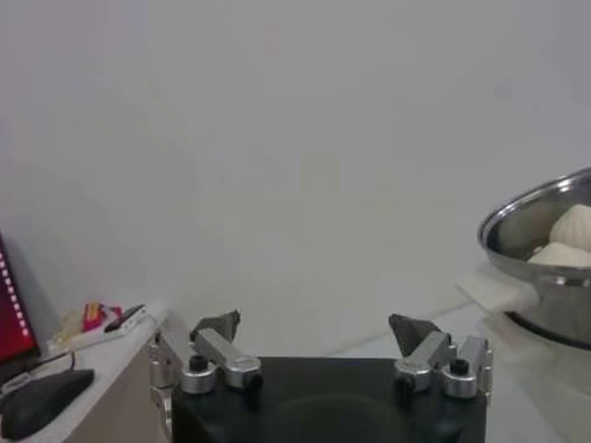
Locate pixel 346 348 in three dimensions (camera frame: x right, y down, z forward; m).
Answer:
(0.095, 0.239, 0.741)

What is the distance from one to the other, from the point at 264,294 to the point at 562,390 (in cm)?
48.4

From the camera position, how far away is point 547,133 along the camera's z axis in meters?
0.644

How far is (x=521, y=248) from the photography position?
0.466 m

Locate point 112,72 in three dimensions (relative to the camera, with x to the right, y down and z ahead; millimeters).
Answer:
(-308, -250, 668)

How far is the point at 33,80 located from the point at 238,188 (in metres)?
0.397

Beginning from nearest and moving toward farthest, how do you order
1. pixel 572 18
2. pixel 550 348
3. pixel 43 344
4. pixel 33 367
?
pixel 550 348 < pixel 572 18 < pixel 33 367 < pixel 43 344

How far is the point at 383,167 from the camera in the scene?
0.672m

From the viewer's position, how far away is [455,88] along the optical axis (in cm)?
63.8

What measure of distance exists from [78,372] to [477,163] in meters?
0.671

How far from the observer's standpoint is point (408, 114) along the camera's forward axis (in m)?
0.651

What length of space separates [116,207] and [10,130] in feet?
0.745

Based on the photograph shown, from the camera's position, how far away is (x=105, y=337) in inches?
26.08

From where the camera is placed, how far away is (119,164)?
702mm

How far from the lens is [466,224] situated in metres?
0.684

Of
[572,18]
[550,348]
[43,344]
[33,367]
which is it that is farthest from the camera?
[43,344]

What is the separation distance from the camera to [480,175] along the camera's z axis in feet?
2.181

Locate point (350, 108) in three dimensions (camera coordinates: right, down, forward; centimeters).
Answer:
(9.2, -18.6, 65.5)

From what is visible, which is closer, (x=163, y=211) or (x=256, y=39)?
(x=256, y=39)

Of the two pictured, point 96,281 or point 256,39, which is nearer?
point 256,39

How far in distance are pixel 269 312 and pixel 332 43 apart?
0.480 m

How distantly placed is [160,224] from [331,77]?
0.394m

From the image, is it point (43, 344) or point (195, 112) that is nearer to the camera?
point (195, 112)
